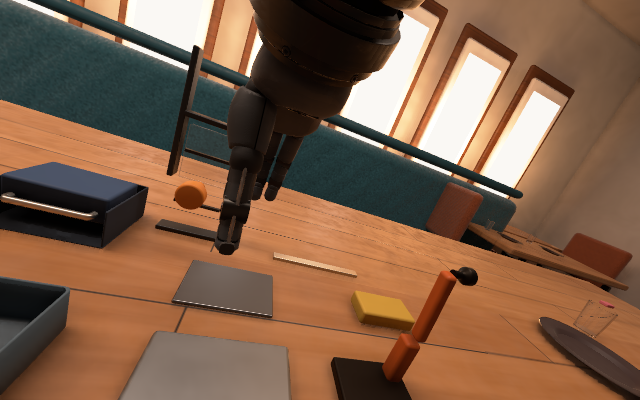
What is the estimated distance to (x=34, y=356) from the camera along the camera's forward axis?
0.725 feet

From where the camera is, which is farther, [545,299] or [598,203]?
[598,203]

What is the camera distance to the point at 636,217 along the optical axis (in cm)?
266.8

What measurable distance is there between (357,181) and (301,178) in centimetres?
45.1

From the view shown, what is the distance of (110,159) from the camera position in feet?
2.25

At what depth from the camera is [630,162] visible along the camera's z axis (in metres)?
2.83

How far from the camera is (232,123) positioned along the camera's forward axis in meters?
0.13

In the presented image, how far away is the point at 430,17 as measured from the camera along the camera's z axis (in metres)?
2.19

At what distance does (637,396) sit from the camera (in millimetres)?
543

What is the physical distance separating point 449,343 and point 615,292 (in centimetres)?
371.0

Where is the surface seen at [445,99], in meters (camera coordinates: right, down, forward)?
(1.249, -1.000, 2.467)

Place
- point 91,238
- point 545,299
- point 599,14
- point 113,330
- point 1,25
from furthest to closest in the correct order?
point 599,14, point 1,25, point 545,299, point 91,238, point 113,330

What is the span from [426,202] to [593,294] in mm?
1104

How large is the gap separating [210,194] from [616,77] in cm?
462.8

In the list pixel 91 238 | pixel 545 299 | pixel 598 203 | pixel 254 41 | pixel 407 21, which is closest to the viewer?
pixel 91 238

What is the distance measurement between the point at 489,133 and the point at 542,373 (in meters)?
3.04

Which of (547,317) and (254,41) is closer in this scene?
(547,317)

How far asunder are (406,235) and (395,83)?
1796mm

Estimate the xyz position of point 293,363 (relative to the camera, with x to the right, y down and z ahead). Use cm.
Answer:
(-3.4, 20.8, 31.6)

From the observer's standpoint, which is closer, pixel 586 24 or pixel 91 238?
pixel 91 238

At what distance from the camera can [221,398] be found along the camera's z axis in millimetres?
240

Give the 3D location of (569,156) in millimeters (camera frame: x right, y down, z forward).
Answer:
(3204, -559, 3184)

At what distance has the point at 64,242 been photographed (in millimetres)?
361
